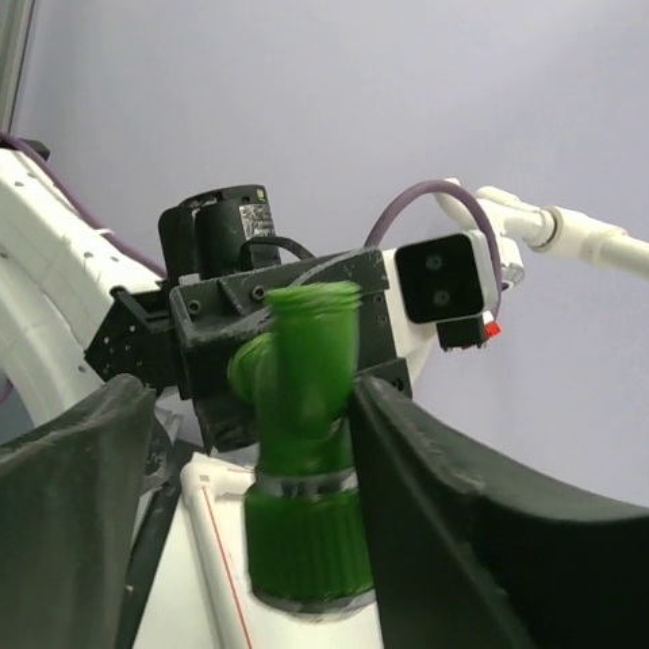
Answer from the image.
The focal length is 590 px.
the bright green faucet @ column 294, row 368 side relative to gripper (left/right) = Right.
